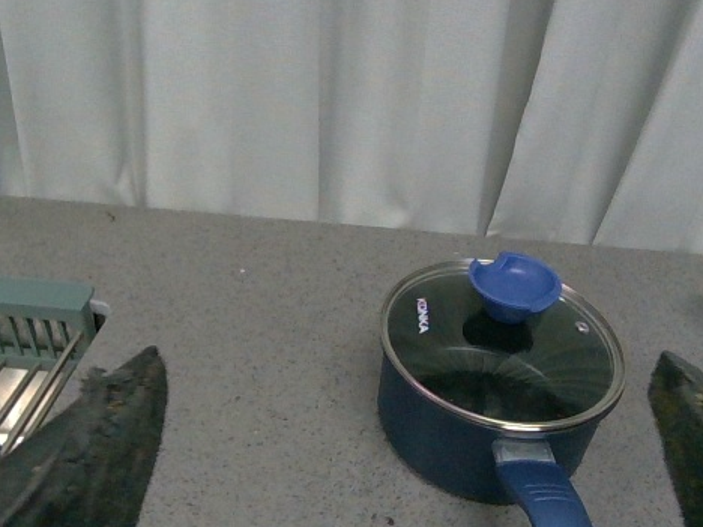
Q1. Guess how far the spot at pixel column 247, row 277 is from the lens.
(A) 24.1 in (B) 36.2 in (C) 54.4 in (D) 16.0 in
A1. A

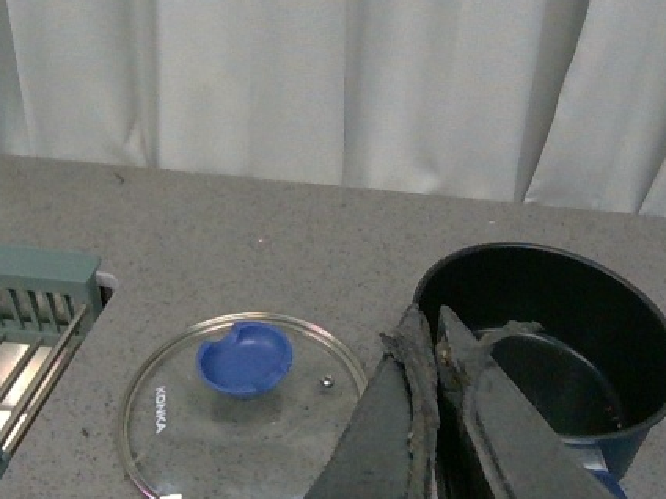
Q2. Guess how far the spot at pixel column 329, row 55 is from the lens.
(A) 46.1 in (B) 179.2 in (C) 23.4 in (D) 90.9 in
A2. C

